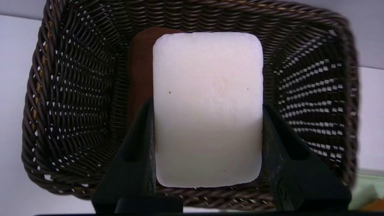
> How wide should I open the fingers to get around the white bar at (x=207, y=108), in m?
0.06 metres
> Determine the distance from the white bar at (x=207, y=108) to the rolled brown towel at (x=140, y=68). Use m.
0.17 metres
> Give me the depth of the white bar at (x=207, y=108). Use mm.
108 millimetres
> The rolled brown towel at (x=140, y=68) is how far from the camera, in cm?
25 centimetres
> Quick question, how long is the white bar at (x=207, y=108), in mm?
88 millimetres
